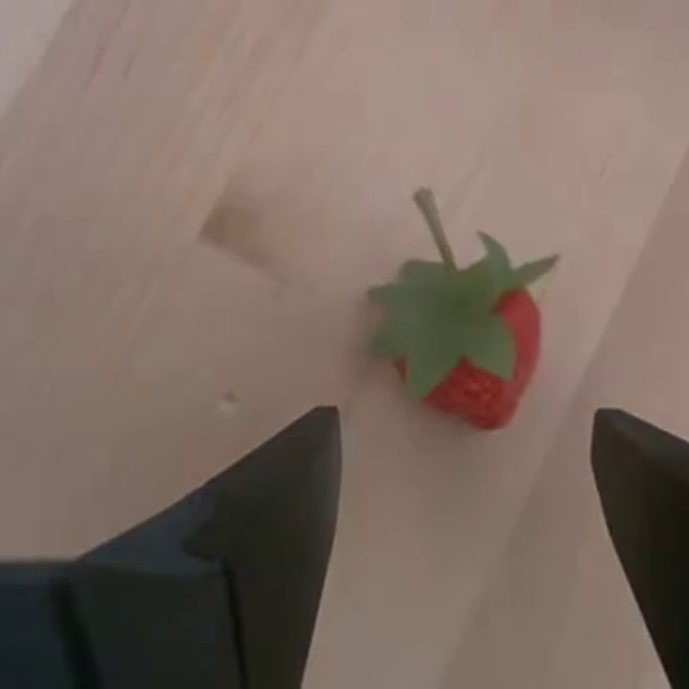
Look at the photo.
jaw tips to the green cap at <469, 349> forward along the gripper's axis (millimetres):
12
